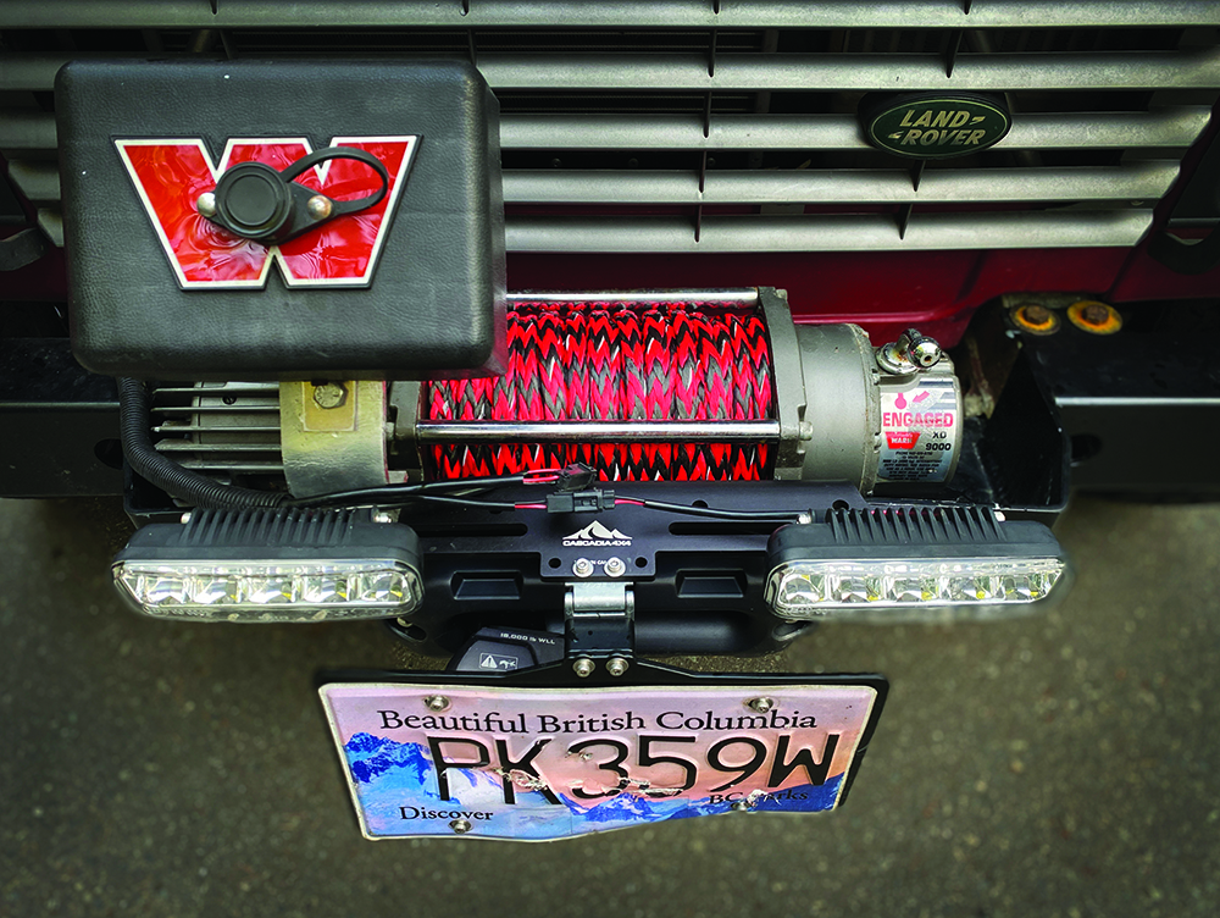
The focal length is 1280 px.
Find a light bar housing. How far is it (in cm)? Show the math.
Pixel: (272, 567)
Endpoints: (114, 569), (419, 567)
Span in the image = √((419 - 114)² + (569 - 567)²) = 305 px
Real span ≈ 16.2 cm
Depth = focal length · real span / span in the image = 1280 · 16.2 / 305 = 68.0 cm
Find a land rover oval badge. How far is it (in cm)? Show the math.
Pixel: (935, 123)
Endpoints: (863, 123), (1011, 122)
Span in the image = √((1011 - 863)² + (123 - 122)²) = 148 px
Real span ≈ 9.1 cm
Depth = focal length · real span / span in the image = 1280 · 9.1 / 148 = 78.7 cm
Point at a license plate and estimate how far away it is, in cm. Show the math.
Pixel: (588, 756)
Endpoints: (344, 761), (861, 746)
Span in the image = √((861 - 344)² + (761 - 746)²) = 517 px
Real span ≈ 30.0 cm
Depth = focal length · real span / span in the image = 1280 · 30.0 / 517 = 74.3 cm
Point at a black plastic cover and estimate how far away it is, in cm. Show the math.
Pixel: (278, 319)
Endpoints: (66, 209), (502, 238)
Span in the image = √((502 - 66)² + (238 - 209)²) = 437 px
Real span ≈ 22.3 cm
Depth = focal length · real span / span in the image = 1280 · 22.3 / 437 = 65.3 cm
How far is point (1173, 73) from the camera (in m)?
0.774
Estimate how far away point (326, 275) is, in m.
0.652
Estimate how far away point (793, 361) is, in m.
0.784
